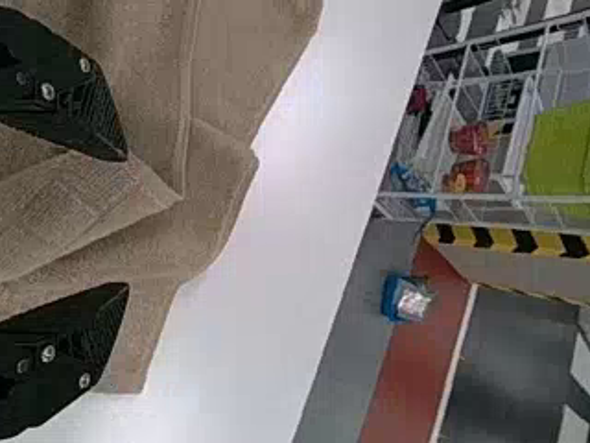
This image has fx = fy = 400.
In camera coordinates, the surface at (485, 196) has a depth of 135.5 cm.
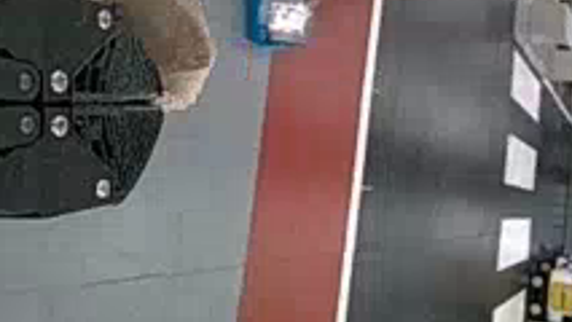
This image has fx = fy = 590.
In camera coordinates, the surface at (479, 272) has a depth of 530.8 cm.
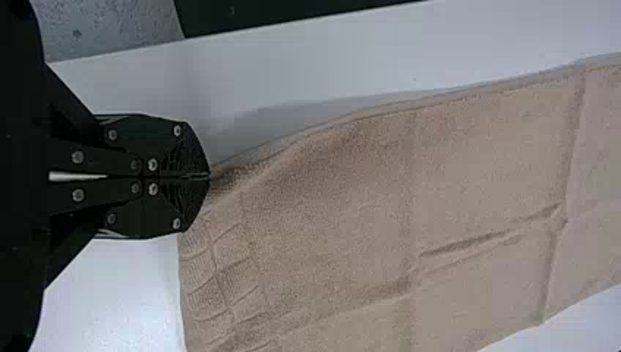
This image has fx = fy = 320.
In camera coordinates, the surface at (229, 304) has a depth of 25.4 cm.
